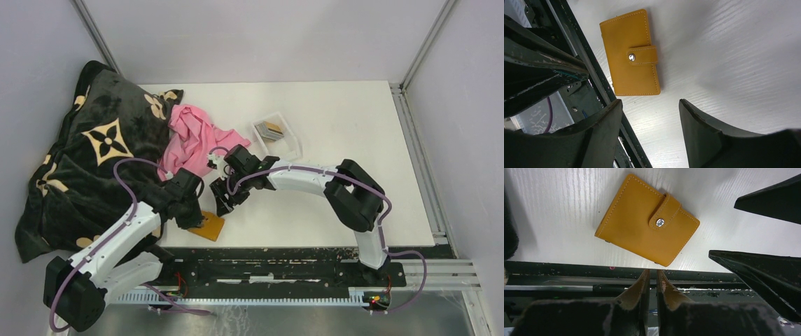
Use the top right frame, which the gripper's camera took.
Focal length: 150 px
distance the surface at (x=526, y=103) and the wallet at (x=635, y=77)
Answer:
11.3 centimeters
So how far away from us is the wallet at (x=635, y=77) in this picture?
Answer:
19.8 centimeters
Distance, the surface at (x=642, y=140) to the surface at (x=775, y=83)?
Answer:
19.0 centimeters
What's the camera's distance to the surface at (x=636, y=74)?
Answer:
19.5 centimeters
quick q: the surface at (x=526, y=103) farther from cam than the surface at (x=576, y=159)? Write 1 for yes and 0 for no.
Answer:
1
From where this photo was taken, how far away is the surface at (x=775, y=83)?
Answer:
13.3 centimeters
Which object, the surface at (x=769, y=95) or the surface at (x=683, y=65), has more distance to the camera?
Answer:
the surface at (x=683, y=65)
